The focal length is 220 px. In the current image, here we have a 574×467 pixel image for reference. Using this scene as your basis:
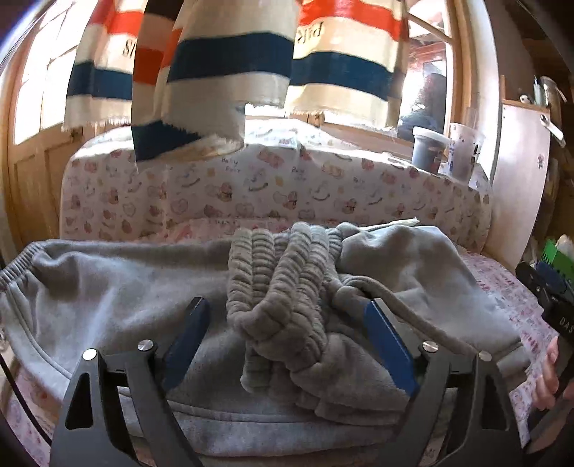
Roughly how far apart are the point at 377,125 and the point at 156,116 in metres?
0.356

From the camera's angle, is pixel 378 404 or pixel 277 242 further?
pixel 277 242

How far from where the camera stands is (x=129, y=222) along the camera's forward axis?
38.3 centimetres

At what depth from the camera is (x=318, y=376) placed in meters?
0.098

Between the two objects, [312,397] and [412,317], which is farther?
[412,317]

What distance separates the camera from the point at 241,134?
0.292 meters

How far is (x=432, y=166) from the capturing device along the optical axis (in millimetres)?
446

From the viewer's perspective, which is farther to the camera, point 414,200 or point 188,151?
point 414,200

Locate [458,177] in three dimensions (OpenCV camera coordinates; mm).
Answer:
(473, -170, 454)

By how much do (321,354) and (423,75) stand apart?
45.60 inches

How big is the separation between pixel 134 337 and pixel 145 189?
1.081 feet

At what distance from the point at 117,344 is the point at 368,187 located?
1.530ft

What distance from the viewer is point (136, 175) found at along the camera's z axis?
1.131ft

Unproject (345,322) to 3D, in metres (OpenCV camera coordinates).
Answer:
(0.038, 0.053, 0.131)

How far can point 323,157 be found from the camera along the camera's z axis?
0.386 m

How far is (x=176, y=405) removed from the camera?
0.096 m

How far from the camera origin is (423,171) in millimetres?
435

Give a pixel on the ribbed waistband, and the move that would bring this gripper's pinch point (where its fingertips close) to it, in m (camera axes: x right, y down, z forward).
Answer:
(280,287), offset (-0.003, -0.011, -0.021)
